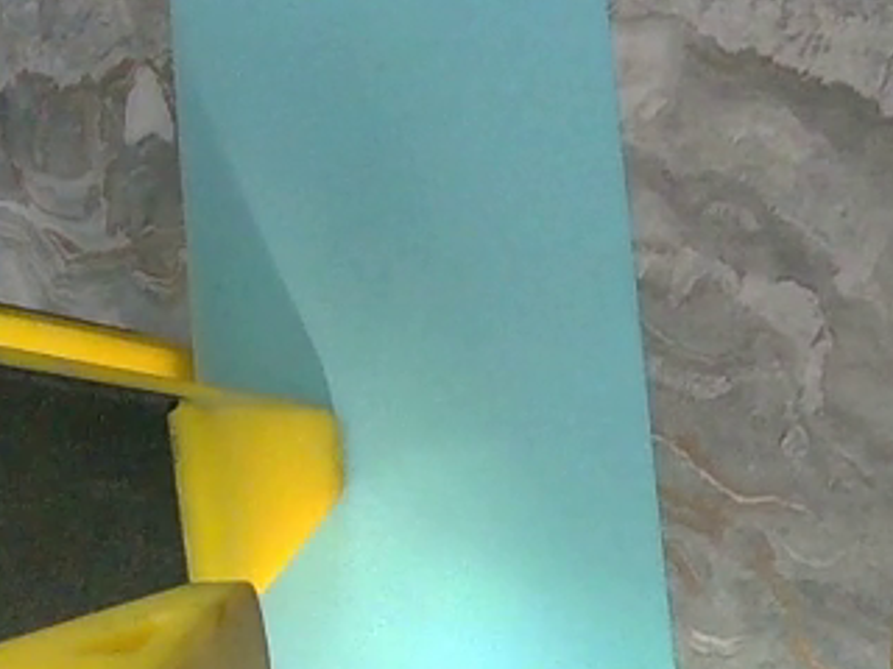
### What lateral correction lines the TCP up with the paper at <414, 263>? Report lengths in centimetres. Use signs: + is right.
-2.8

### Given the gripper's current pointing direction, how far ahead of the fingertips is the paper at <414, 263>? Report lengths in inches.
3.9

